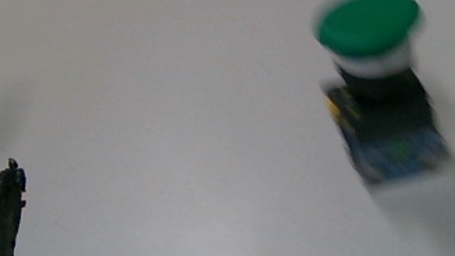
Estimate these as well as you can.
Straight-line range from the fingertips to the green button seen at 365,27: 117mm.
